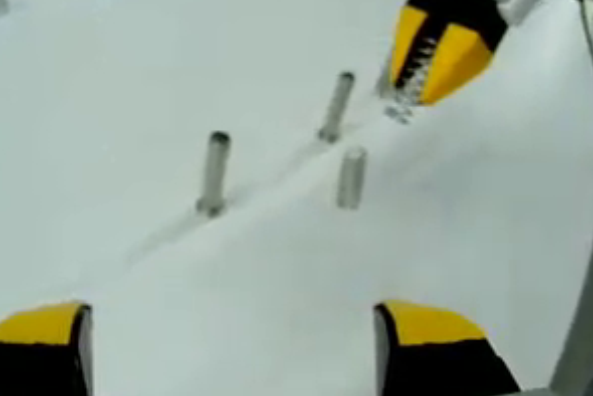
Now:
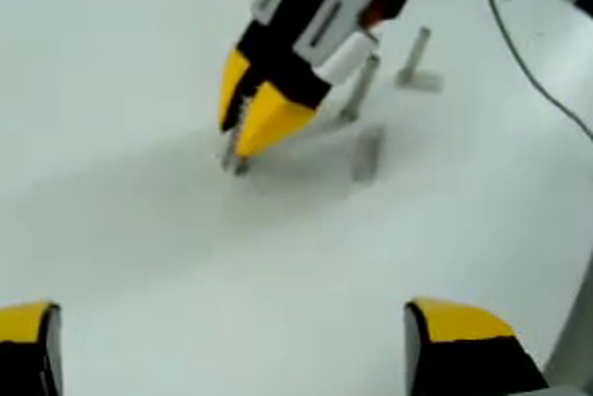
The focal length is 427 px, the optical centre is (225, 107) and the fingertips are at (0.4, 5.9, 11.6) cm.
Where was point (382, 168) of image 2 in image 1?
[366, 189]
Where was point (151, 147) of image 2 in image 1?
[131, 189]
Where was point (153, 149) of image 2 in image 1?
[134, 191]
